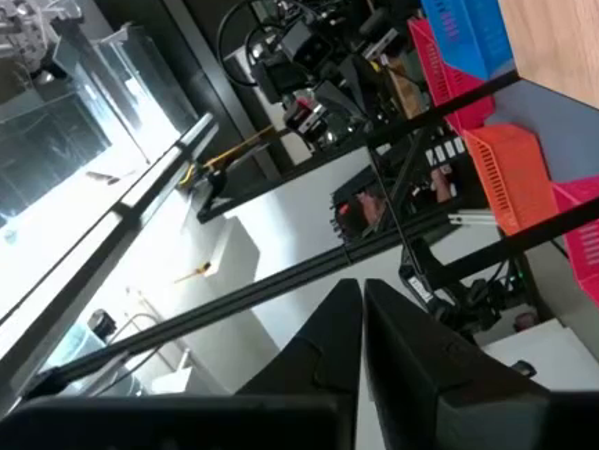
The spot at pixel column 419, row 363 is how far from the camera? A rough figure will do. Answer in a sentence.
The z-distance from the camera to the spot at pixel column 419, row 363 is 0.07 meters.

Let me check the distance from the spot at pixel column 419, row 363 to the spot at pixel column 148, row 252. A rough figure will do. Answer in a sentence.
The distance of the spot at pixel column 419, row 363 from the spot at pixel column 148, row 252 is about 3.40 meters.

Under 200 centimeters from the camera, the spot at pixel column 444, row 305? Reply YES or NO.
YES

